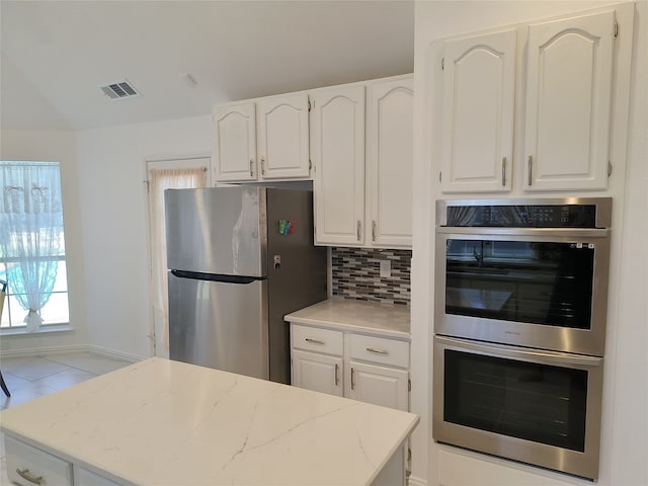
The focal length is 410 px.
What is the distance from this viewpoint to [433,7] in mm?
2035

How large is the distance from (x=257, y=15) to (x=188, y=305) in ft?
6.50

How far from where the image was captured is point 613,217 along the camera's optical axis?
1725 mm

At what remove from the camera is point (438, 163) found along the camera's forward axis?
6.70ft

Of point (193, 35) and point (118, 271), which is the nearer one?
point (193, 35)

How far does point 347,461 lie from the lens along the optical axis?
103cm

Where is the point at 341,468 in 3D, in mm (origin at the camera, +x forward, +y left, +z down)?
(1004, -43, 549)

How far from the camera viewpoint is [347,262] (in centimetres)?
318

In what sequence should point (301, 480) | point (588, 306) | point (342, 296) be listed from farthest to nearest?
point (342, 296)
point (588, 306)
point (301, 480)

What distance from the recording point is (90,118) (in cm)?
422

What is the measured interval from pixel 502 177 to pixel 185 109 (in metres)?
2.89

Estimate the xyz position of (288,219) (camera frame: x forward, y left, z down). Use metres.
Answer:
(2.72, 0.24, -0.16)

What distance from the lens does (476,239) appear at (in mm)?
1959

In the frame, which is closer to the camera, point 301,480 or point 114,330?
point 301,480

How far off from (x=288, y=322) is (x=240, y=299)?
14.2 inches

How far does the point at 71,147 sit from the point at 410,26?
12.7 ft

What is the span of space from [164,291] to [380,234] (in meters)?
2.45

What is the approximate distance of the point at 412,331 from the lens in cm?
219

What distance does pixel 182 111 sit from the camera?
12.3 feet

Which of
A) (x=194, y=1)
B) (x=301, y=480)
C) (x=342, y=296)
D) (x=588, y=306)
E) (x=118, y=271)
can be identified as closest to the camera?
(x=301, y=480)

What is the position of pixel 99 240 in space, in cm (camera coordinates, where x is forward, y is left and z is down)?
(451, 246, -3)

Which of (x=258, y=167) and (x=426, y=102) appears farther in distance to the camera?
(x=258, y=167)

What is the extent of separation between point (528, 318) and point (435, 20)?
1.50 metres
